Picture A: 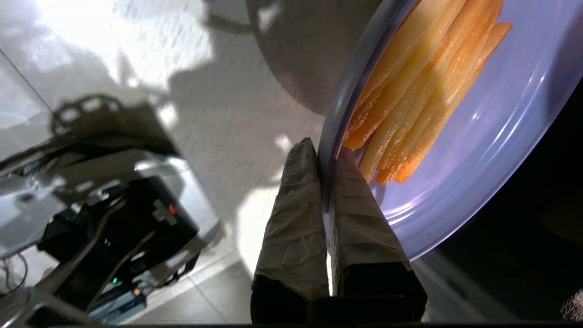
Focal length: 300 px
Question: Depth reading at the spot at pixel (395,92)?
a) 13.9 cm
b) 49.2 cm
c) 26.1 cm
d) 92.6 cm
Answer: a

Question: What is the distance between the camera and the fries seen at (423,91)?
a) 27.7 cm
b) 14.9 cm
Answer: b

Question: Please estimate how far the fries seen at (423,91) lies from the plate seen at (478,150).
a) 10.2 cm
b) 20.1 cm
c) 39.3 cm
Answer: a

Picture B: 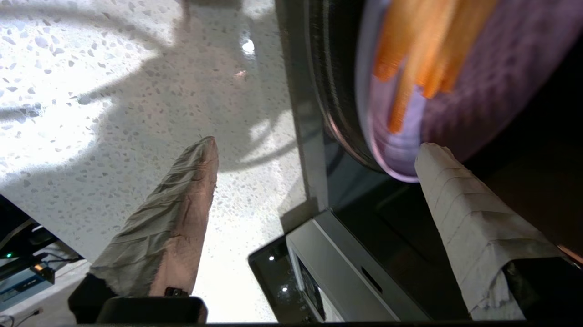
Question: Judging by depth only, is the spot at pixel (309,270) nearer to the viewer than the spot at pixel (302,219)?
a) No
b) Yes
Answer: b

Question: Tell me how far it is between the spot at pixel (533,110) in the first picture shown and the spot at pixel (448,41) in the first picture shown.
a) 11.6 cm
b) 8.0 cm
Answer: a

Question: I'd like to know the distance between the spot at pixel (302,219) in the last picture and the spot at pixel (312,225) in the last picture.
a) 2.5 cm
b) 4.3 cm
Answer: b

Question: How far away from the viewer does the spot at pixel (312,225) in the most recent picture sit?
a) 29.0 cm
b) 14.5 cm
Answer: a

